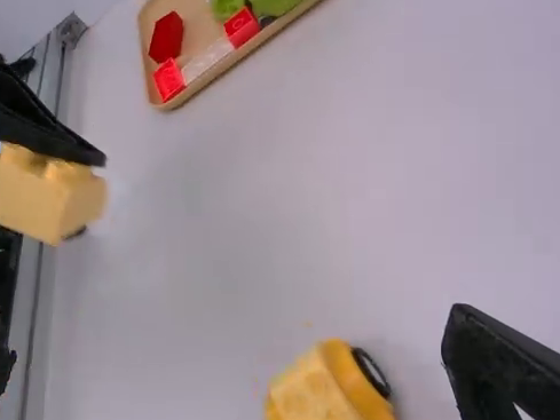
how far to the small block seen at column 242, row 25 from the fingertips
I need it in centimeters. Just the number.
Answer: 37.4
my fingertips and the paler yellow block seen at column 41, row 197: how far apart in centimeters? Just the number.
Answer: 7.5
